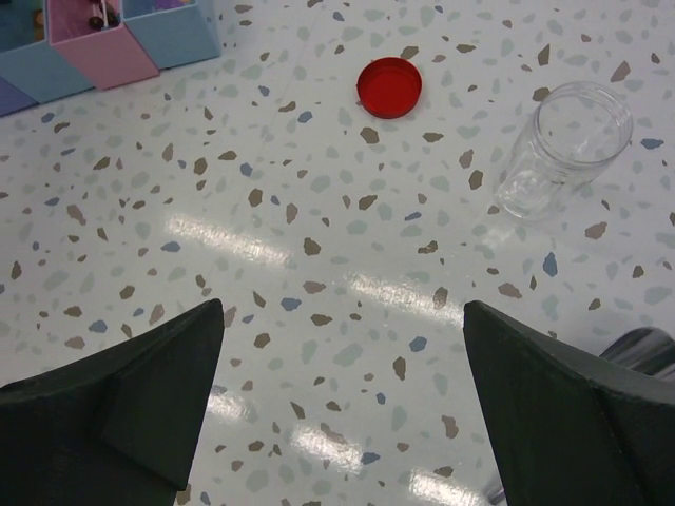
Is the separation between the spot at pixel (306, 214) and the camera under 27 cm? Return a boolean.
False

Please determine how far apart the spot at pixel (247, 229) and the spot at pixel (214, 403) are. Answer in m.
0.164 m

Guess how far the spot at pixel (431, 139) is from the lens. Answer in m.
0.408 m

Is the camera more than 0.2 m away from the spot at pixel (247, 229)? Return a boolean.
True

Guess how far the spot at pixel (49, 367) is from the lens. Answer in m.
0.393 m

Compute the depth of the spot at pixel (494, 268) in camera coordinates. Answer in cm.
37.3 cm

